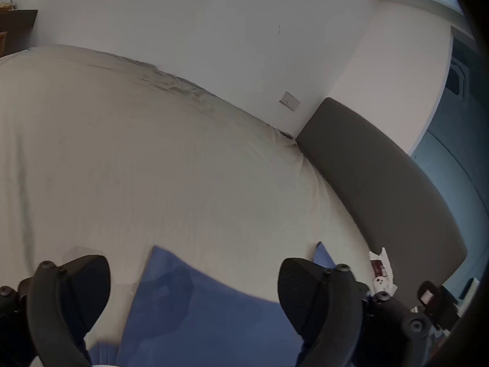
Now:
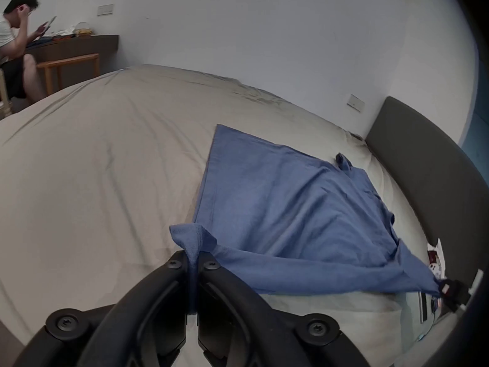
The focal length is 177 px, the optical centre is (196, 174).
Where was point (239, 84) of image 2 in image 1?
[156, 70]
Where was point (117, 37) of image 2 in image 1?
[35, 12]
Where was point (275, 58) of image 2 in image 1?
[203, 44]
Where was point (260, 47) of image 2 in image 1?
[188, 29]
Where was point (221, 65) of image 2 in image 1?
[138, 47]
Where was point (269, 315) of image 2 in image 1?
on the gripper
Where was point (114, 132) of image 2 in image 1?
out of view
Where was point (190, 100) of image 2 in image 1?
[69, 88]
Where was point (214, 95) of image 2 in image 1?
[109, 81]
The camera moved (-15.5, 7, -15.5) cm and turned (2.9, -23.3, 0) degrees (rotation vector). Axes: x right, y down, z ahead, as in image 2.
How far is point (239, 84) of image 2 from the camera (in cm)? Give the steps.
In image 1: (156, 70)
Lens distortion: too large to triangulate
Depth: about 112.8 cm
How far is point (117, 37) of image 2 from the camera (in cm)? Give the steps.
In image 1: (35, 12)
Lens distortion: too large to triangulate
Depth: about 107.9 cm
